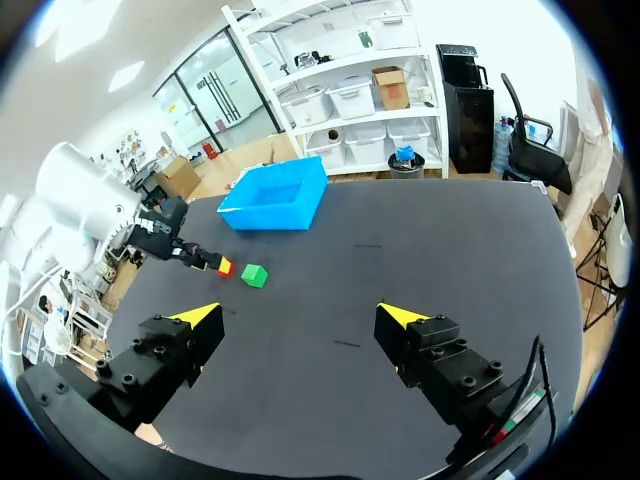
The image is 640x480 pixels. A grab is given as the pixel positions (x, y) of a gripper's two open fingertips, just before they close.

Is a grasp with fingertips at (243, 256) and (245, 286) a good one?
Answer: No

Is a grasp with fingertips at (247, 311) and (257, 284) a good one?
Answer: No

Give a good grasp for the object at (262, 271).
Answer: [[252, 291], [264, 266]]

